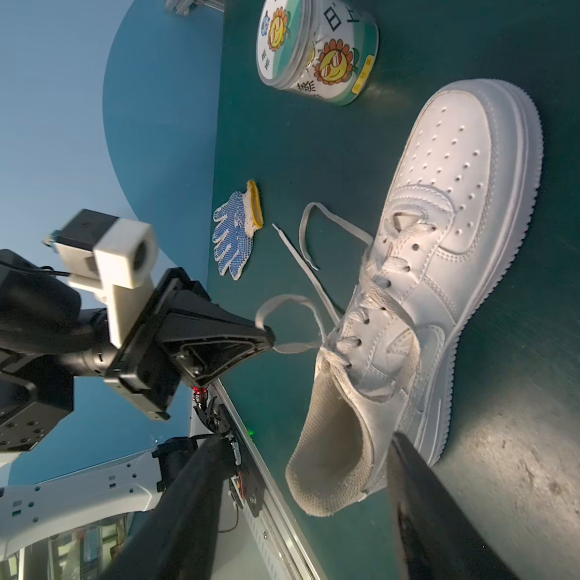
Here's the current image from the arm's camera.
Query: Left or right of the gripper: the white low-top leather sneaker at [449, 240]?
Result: Right, judging by the image.
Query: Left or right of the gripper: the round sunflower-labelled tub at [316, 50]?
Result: Right, judging by the image.
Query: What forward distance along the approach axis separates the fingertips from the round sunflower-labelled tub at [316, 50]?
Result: Around 25.4 cm to go.
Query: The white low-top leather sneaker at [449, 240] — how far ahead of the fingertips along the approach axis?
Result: 10.5 cm along the approach axis.
